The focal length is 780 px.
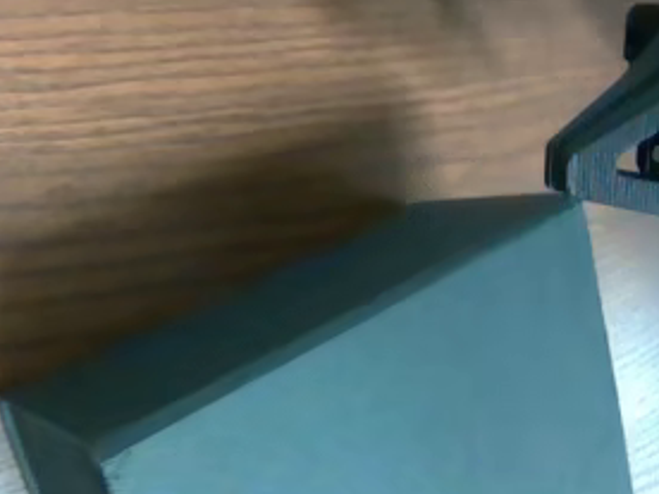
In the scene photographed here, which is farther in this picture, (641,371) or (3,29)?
(641,371)

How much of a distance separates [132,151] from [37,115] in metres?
0.037

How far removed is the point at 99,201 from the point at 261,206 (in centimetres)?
7.0

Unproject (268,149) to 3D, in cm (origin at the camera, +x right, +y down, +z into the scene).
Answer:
(-2.5, -3.9, 31.0)

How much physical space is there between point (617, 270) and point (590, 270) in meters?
0.179

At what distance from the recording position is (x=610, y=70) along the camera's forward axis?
46.4cm

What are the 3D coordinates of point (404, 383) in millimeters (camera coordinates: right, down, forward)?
(21, 41, 242)

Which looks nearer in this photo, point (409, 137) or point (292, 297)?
point (292, 297)

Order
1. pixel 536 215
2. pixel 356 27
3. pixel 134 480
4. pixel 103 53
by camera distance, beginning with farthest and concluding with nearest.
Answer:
pixel 356 27
pixel 536 215
pixel 103 53
pixel 134 480

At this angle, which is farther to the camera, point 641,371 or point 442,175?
point 641,371

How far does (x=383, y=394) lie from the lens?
23.6cm

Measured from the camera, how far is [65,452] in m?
0.196

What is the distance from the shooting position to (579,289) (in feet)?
0.987

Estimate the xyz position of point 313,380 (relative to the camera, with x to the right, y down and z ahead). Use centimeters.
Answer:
(-0.5, 3.7, 21.8)

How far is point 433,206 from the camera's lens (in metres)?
0.350

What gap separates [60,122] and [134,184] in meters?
0.034

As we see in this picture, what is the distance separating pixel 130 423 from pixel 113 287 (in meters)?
0.087

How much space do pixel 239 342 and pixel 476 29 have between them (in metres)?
0.228

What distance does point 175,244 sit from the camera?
282 mm

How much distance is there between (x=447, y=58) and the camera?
1.238ft

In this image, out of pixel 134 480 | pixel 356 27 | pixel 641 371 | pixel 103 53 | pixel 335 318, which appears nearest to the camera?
pixel 134 480

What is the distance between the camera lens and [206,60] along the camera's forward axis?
290 millimetres

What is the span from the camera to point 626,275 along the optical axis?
0.480 m
